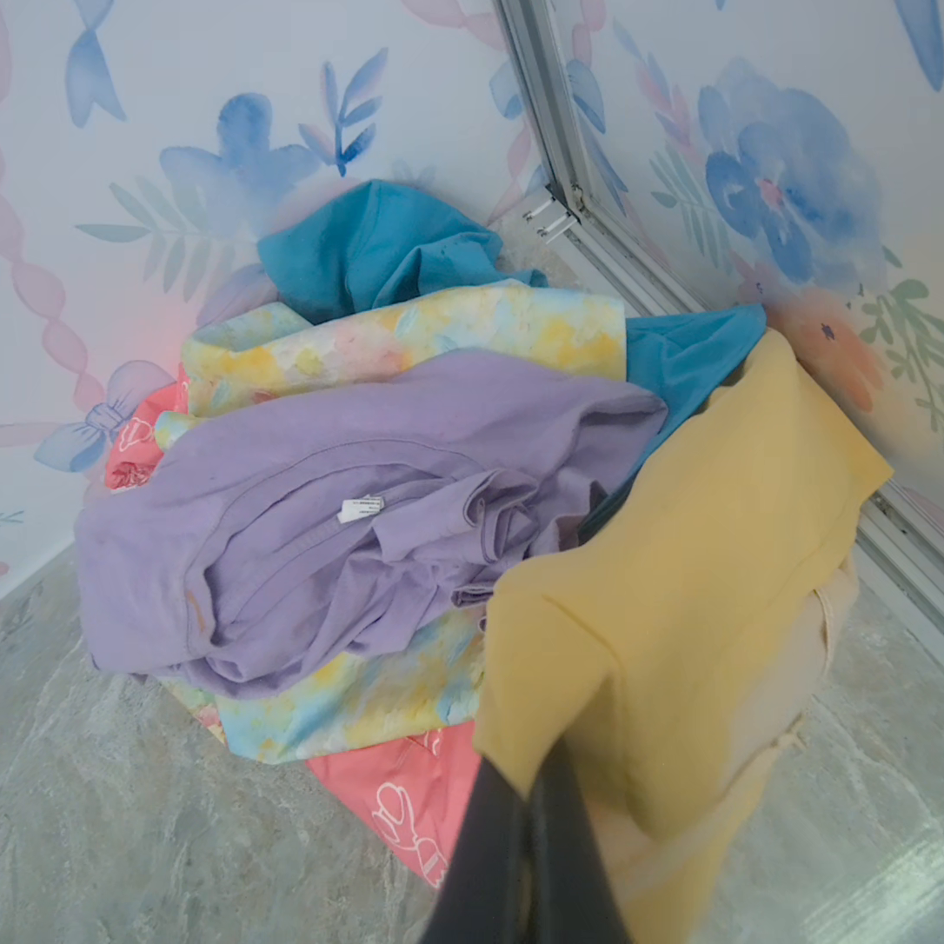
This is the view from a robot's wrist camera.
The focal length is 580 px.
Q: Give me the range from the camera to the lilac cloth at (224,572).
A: Relative to the camera, the lilac cloth at (224,572) sits at a depth of 36.9 cm.
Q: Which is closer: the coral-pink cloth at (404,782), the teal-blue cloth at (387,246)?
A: The coral-pink cloth at (404,782) and the teal-blue cloth at (387,246) differ in depth, and the closer of them is the coral-pink cloth.
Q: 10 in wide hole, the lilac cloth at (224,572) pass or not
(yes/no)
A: yes
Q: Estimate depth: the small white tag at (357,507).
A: Along the camera's viewing axis, the small white tag at (357,507) is 38.5 cm out.
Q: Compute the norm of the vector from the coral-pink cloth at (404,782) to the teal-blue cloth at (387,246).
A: The Euclidean distance from the coral-pink cloth at (404,782) to the teal-blue cloth at (387,246) measures 40.8 cm.
